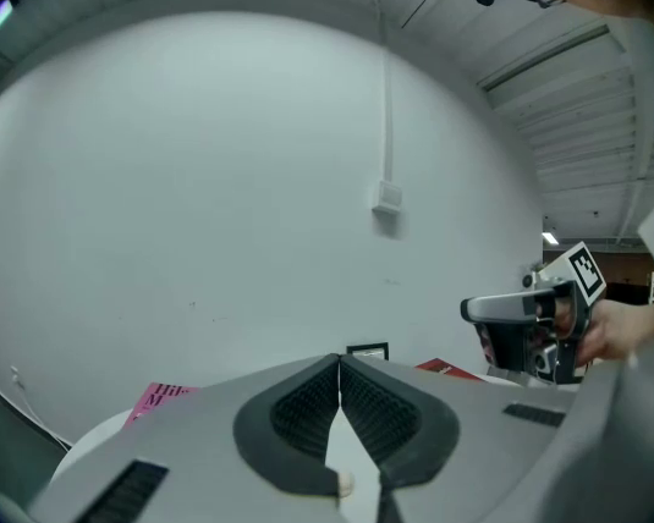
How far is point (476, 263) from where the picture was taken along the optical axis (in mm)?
740

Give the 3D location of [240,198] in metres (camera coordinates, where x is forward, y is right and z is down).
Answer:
(0.448, -0.228, -0.166)

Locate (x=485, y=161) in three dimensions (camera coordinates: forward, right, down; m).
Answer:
(0.781, 0.901, -0.579)

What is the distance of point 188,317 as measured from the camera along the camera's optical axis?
41.2 cm

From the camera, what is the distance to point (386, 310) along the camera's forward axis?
0.586 m

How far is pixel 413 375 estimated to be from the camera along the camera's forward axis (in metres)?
0.075

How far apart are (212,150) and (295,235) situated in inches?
13.16

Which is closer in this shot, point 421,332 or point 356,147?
point 356,147

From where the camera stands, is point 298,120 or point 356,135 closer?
point 298,120

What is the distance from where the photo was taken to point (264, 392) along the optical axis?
63 millimetres

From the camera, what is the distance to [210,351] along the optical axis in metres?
0.428

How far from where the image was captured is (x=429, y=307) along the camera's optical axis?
0.646 metres

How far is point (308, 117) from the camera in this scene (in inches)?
19.37

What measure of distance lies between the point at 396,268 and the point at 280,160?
489 millimetres

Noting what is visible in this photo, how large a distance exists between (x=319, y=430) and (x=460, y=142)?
1.147 meters

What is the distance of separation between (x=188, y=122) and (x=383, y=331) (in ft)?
2.927

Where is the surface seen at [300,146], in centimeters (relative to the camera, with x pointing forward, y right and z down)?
(48.9, -8.0, -33.8)

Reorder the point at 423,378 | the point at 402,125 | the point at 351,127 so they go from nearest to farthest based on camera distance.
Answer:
the point at 423,378 → the point at 351,127 → the point at 402,125

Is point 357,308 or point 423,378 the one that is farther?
point 357,308

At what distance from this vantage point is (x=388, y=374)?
79 mm

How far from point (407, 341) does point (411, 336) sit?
23mm

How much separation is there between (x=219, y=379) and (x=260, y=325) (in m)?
0.210

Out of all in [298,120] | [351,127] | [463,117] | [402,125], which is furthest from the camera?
[463,117]
